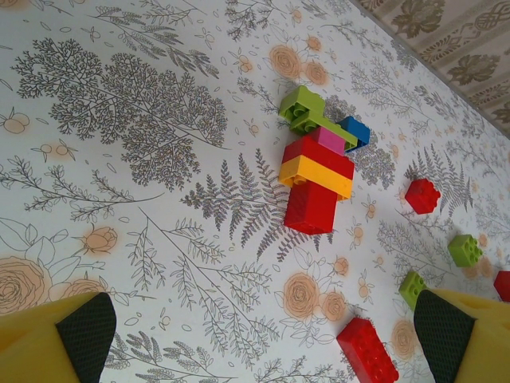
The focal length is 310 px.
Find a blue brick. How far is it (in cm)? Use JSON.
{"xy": [356, 128], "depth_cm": 31.8}
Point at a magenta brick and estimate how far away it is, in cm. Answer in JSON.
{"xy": [323, 136], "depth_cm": 29.2}
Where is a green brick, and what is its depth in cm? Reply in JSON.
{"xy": [464, 251], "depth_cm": 39.5}
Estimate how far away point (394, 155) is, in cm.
39.2
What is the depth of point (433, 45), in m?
0.482
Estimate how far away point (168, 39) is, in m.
0.269
